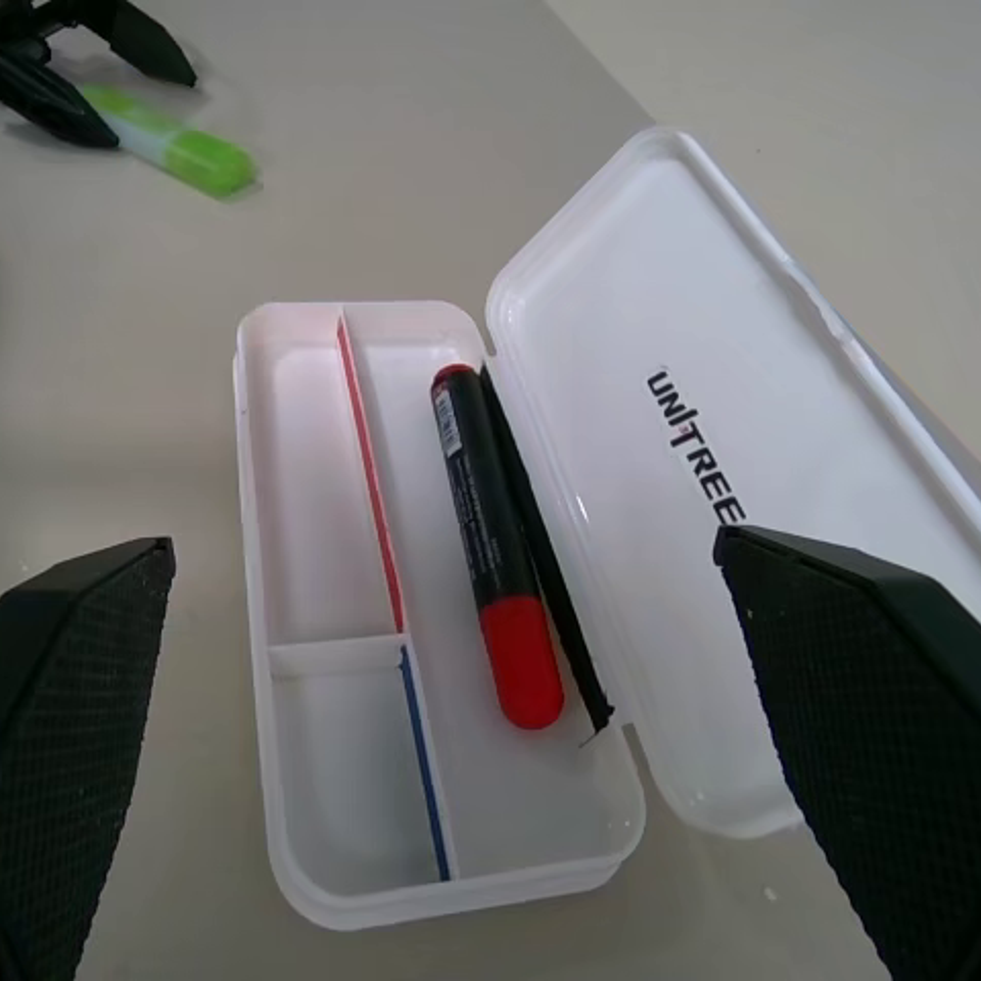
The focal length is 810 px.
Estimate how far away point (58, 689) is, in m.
0.066
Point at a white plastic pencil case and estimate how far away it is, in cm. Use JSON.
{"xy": [354, 614], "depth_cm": 23.1}
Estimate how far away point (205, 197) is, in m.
0.360
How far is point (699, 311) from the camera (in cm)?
20.4
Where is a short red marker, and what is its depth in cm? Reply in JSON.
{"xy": [489, 542], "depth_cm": 23.1}
